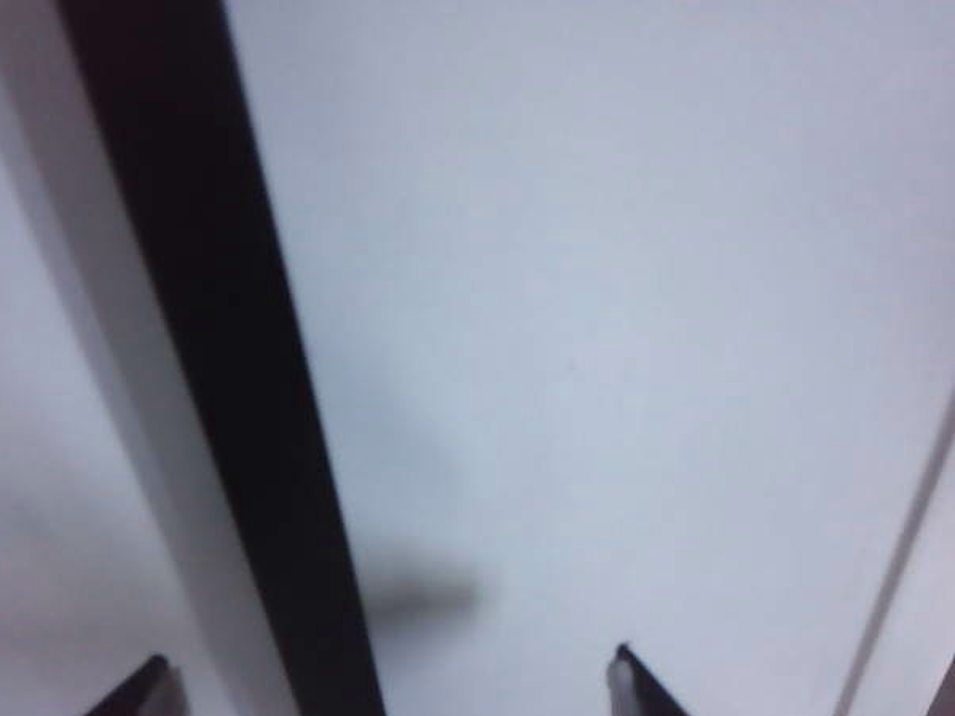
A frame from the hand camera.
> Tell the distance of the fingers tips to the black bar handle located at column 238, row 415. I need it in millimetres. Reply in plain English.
Straight-line range from the fingertips to the black bar handle located at column 238, row 415: 39 mm.
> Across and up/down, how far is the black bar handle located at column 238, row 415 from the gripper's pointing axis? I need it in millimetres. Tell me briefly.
It's 20 mm left and 29 mm up.
